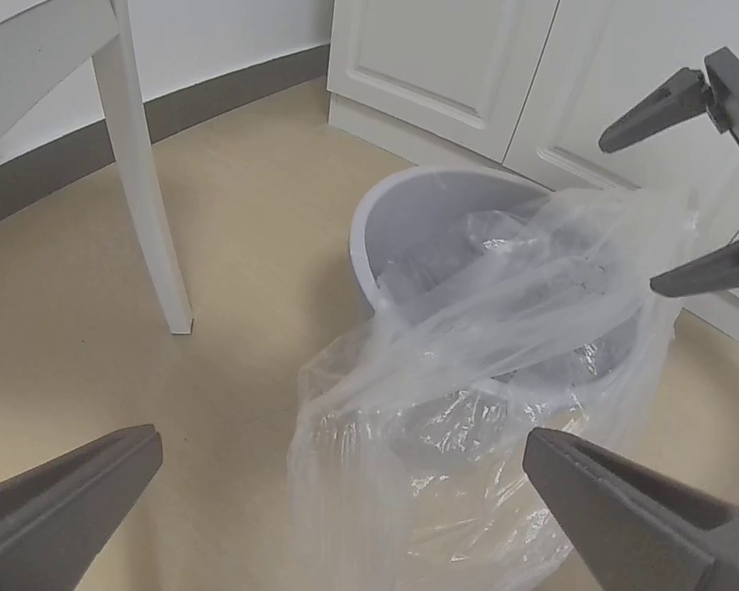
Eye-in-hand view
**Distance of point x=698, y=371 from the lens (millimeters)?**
557 millimeters.

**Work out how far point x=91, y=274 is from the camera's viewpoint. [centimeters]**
49.8 centimeters.

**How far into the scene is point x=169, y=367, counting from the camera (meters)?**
0.440 meters.

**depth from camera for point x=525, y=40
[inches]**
20.5 inches.

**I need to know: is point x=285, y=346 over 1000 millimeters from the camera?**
No.

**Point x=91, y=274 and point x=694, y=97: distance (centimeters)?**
67.3 centimeters.

